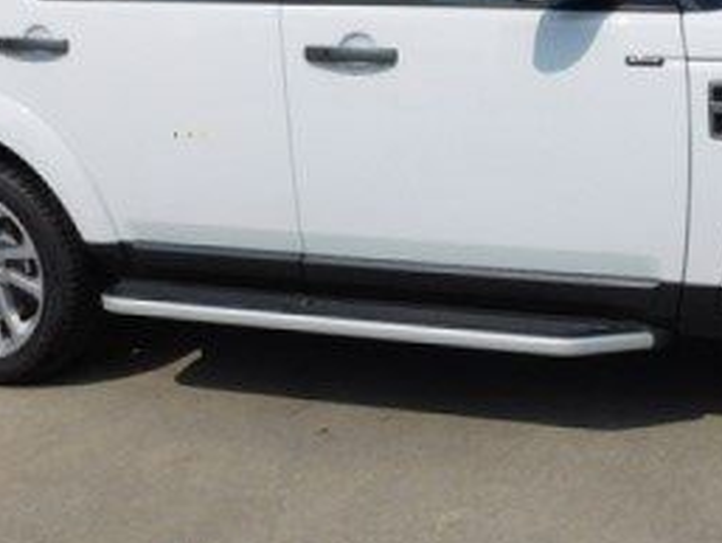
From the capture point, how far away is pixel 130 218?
4377mm

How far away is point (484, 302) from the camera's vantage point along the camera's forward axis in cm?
390

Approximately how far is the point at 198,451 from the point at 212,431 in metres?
0.16

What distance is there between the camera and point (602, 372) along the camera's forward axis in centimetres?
450

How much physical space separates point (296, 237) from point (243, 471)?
76 centimetres

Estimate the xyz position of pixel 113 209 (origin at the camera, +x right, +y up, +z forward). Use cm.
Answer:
(-82, 21, 439)

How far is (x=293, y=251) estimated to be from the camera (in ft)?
13.6

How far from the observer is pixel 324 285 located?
415cm

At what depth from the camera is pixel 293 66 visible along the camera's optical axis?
3.95m

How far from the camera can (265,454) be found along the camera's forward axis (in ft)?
13.1

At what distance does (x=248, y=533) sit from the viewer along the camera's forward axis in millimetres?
3490

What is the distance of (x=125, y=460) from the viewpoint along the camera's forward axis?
4028mm

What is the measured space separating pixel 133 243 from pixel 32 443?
28.7 inches

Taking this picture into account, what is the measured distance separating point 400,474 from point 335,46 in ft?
4.27

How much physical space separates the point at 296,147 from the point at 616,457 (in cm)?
138

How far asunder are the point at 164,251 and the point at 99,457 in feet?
2.38

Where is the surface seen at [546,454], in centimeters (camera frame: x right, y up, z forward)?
(57, -56, 384)

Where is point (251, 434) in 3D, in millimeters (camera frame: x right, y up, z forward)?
(-344, -523, 4153)
